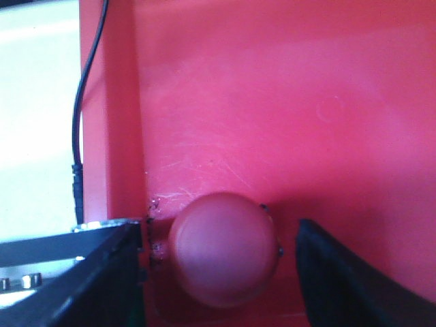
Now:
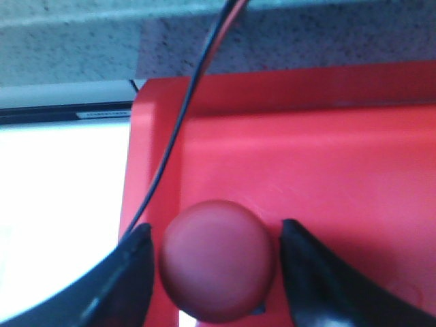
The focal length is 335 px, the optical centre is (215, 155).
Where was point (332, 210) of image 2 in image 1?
[273, 50]
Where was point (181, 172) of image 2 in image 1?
[136, 33]
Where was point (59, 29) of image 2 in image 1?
out of view
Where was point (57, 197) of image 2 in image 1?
[25, 72]
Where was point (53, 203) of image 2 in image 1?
[22, 77]
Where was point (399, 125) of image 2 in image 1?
out of view
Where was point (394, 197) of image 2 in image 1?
[326, 32]
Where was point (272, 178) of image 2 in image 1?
[220, 29]
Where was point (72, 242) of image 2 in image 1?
[46, 107]
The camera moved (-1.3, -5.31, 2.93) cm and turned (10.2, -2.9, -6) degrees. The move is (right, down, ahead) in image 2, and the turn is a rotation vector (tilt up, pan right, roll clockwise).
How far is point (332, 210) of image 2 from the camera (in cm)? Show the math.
In image 1: (273, 50)
Lens distortion: small
Corrected for the turn = (273, 50) rotated by (-10.2, 2.9, 6) degrees = (296, 119)
Shift in y = 119 - 210 = -91 px
Pixels from centre = 119 - 155 = -36 px
Depth = (focal length * move down - pixels from centre * move ahead) / shift = (335 * (-5.31) - (-36) * 2.93) / (-91) = (-1778.85 - (-105.48)) / (-91) = -1673.37 / (-91) = 18.4 cm
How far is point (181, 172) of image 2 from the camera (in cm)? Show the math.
In image 1: (136, 33)
Lens distortion: small
Corrected for the turn = (136, 33) rotated by (-10.2, 2.9, 6) degrees = (166, 92)
Shift in y = 92 - 172 = -80 px
Pixels from centre = 92 - 155 = -63 px
Depth = (focal length * move down - pixels from centre * move ahead) / shift = (335 * (-5.31) - (-63) * 2.93) / (-80) = (-1778.85 - (-184.59)) / (-80) = -1594.26 / (-80) = 19.9 cm
